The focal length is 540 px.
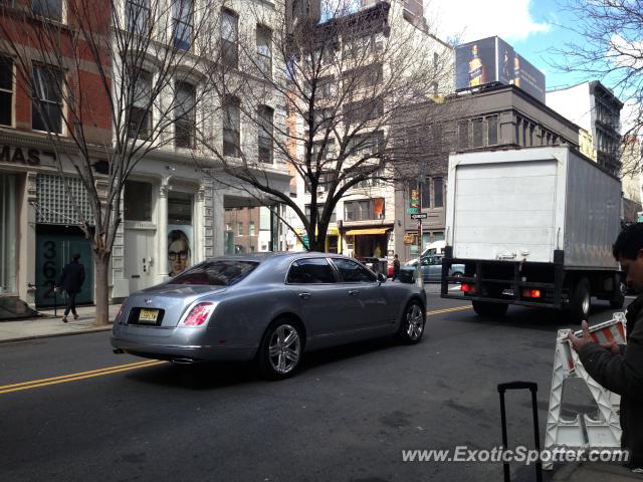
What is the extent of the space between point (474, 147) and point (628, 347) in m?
20.0

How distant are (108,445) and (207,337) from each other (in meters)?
1.65

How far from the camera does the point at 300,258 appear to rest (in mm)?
7391

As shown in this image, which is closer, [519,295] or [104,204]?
[519,295]

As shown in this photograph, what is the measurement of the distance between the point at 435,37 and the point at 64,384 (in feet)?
49.4

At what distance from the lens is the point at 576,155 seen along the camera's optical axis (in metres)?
11.0

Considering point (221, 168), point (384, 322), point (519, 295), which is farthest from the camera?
point (221, 168)

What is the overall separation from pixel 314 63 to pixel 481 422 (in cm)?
1299

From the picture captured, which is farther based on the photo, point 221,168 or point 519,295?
point 221,168

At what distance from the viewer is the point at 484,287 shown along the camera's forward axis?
11.9m

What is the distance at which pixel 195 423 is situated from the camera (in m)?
4.96

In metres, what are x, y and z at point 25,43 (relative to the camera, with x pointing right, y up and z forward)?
(-7.96, 5.31, 14.57)

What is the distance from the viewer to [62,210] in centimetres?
1712

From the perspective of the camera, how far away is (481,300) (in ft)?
38.0

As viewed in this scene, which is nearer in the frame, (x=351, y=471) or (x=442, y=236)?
(x=351, y=471)

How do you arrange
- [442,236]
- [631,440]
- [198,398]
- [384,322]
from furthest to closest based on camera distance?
[442,236]
[384,322]
[198,398]
[631,440]

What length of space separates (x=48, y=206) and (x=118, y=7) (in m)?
6.31

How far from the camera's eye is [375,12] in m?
16.0

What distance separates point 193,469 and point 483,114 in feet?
130

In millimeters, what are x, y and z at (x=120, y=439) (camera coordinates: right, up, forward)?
(-1694, -1668, 4551)

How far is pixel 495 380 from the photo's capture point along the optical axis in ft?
22.1

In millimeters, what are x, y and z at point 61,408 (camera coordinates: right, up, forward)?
(-2630, -1694, 5480)

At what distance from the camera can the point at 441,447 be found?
14.6 feet
